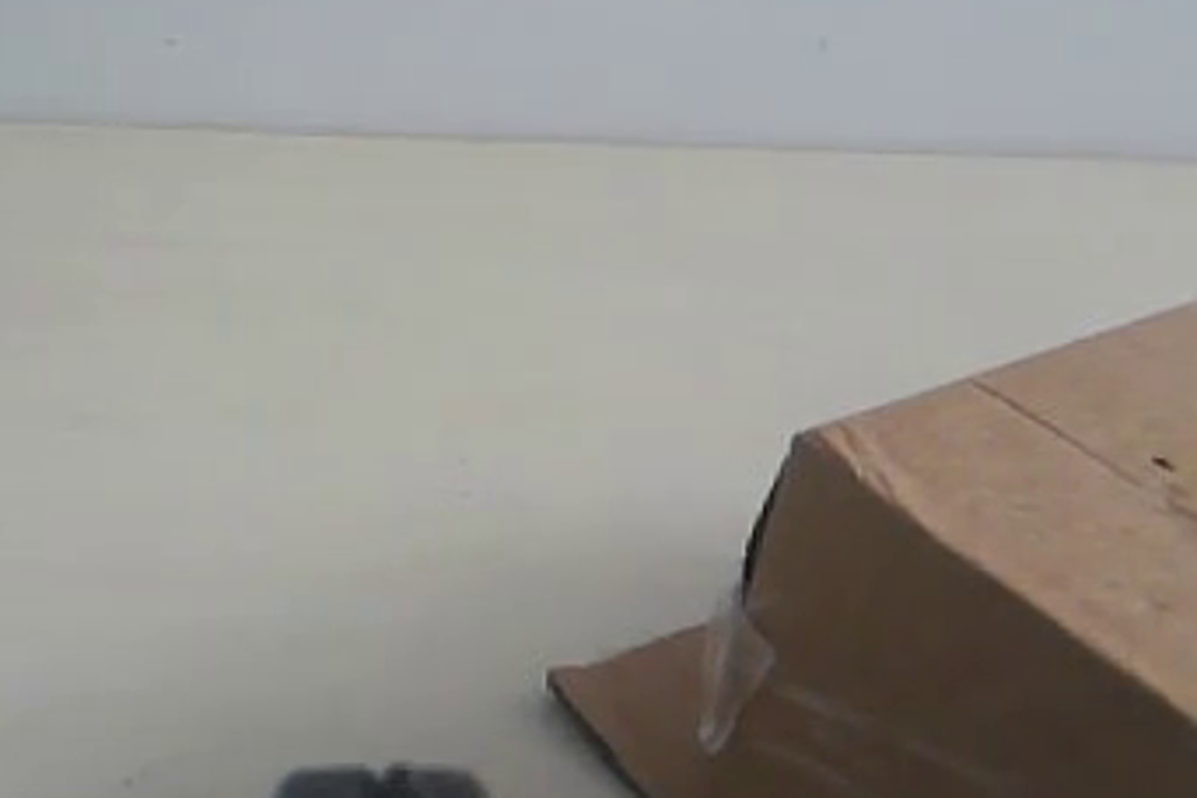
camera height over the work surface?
The camera is at 272 millimeters.

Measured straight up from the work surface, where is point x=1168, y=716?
Its height is 104 millimeters.

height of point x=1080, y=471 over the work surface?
It's 106 millimeters up.

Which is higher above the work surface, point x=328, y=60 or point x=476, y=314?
Point x=328, y=60 is higher.

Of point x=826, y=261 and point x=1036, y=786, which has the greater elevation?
Point x=1036, y=786 is higher.

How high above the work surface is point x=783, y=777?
Its height is 41 millimeters.

